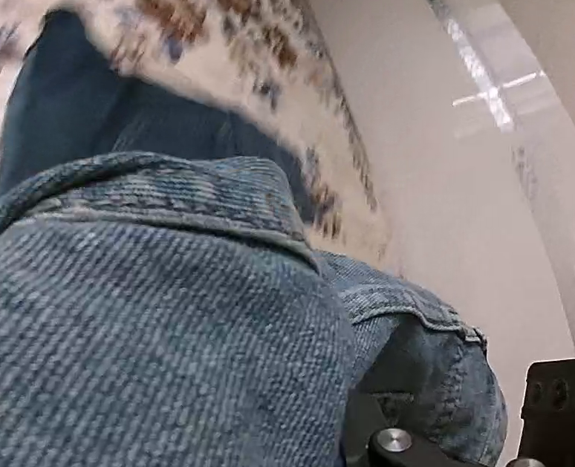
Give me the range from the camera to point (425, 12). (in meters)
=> It's about 1.121 meters away.
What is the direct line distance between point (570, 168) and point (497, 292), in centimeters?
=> Just about 32.3 centimeters.
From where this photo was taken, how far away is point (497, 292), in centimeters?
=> Around 90.7 centimeters.
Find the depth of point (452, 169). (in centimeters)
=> The camera is 101.5 centimeters from point (452, 169).
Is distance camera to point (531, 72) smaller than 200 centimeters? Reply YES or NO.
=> YES.
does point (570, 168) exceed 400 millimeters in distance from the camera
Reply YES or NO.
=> YES.
